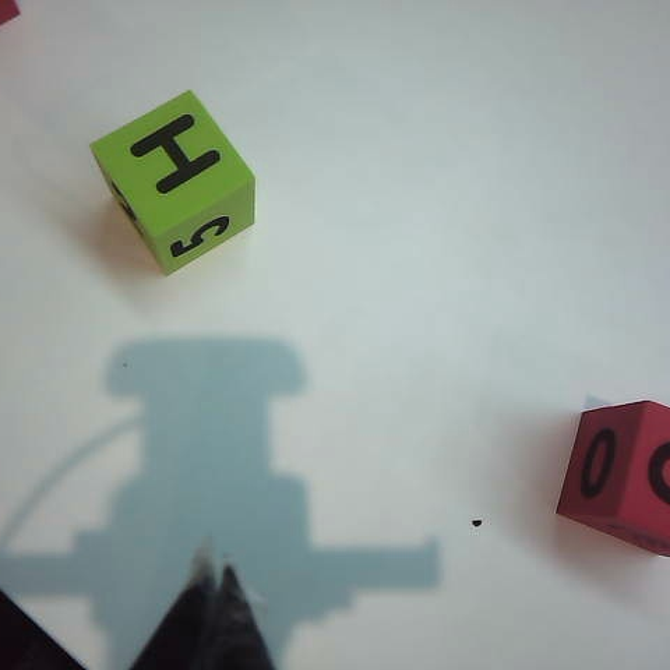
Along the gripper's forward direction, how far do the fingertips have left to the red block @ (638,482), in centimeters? I'd say 12.1 cm.
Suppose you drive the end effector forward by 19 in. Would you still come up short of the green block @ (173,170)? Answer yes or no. no
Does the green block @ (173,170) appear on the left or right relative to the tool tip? Easy: left.
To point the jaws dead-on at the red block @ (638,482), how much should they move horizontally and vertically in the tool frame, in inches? It's 5.8 in right and 3.8 in down.
